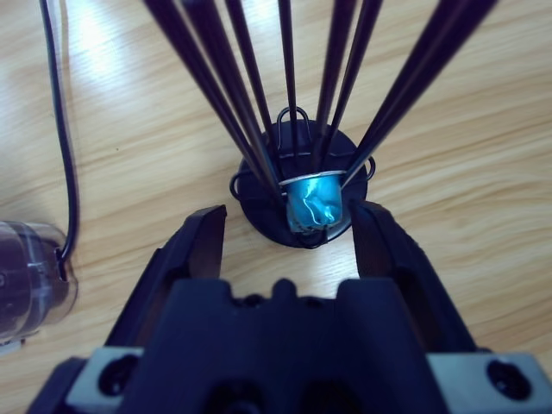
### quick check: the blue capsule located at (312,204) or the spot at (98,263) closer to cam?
The blue capsule located at (312,204)

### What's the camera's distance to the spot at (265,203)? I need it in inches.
8.4 in

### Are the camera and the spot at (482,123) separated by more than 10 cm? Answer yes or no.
Yes

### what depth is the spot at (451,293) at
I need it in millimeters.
210 mm

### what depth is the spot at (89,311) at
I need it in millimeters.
225 mm

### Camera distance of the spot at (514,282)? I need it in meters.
0.208 m

